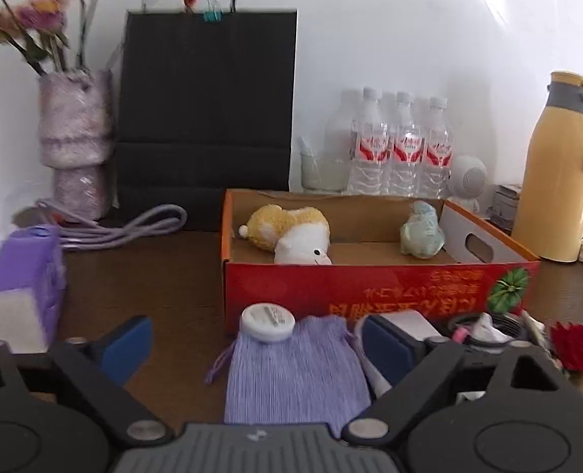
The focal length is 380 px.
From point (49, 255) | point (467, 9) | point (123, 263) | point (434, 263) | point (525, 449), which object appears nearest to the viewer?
point (525, 449)

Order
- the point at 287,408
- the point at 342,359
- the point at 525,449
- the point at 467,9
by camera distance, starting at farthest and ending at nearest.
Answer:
the point at 467,9, the point at 342,359, the point at 287,408, the point at 525,449

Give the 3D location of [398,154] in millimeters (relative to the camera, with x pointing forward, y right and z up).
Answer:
(601, 178, 134)

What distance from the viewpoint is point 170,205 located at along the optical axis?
490 mm

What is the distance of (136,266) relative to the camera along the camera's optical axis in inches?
16.34

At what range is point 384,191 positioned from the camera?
632mm

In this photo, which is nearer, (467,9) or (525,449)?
(525,449)

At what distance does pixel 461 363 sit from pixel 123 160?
1.703 ft

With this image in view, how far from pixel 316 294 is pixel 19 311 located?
0.235m

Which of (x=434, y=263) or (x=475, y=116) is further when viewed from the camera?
(x=475, y=116)

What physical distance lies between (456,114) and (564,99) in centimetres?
22.1

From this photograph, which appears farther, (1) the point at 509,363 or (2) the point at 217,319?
(2) the point at 217,319

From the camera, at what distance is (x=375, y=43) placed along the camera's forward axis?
579 millimetres

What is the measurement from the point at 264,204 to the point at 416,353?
0.409 meters

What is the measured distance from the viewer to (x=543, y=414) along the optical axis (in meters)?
0.057

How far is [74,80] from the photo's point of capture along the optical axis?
17.24 inches

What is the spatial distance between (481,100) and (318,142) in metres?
0.342

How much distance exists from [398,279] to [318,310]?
7.3 cm

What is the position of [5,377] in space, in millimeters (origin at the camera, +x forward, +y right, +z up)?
(63, -64, -33)

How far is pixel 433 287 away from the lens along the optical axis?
32.4cm

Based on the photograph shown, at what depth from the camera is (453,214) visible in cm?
51.5

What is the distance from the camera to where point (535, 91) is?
0.640 meters

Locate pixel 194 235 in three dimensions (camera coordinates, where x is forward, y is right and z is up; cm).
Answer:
(52.0, -13.5, 0.2)
